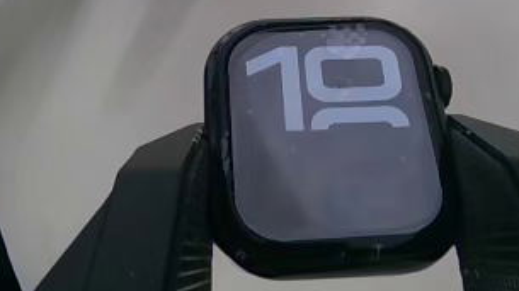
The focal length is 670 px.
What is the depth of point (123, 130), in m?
0.231
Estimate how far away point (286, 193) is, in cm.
8.8
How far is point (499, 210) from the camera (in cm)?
7.8
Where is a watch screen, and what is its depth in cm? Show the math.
Position in the image: (332, 145)
Endpoints: (230, 139), (432, 125)
Apparent span = √((432 - 230)² + (139 - 125)²) = 202 px
Physical span ≈ 2.8 cm
Depth = focal length · physical span / apparent span = 670 · 2.8 / 202 = 9.3 cm
